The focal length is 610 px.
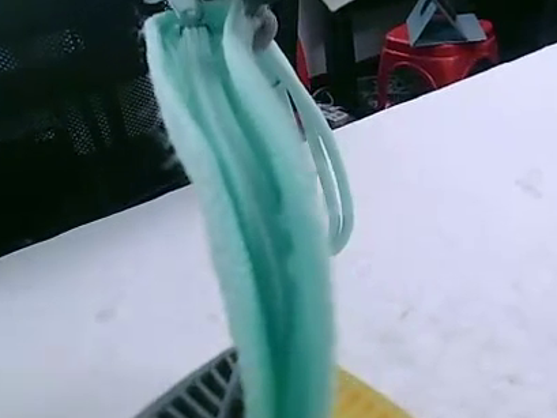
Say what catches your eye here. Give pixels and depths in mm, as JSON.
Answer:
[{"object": "pouch", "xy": [264, 293], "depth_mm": 105}]

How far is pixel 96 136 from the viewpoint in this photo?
604 mm

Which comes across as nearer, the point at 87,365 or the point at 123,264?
the point at 87,365

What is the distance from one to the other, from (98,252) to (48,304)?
5.7 cm

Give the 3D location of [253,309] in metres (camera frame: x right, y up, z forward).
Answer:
(-0.004, -0.017, 0.104)

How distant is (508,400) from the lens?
29.1 cm

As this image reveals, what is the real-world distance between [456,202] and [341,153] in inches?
5.07

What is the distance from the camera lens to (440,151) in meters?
0.509

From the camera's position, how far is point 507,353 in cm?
31.6

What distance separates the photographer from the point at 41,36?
0.502 metres

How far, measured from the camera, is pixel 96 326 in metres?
0.388

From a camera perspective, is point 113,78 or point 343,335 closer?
point 343,335

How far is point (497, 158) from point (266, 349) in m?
0.425

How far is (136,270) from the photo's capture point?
1.410 feet

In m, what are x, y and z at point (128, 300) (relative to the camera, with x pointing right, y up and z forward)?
(-0.097, -0.060, 0.404)

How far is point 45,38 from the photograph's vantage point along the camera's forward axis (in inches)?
19.94

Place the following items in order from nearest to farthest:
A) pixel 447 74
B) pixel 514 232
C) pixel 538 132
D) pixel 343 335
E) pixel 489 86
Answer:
1. pixel 343 335
2. pixel 514 232
3. pixel 538 132
4. pixel 489 86
5. pixel 447 74

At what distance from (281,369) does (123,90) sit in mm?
525
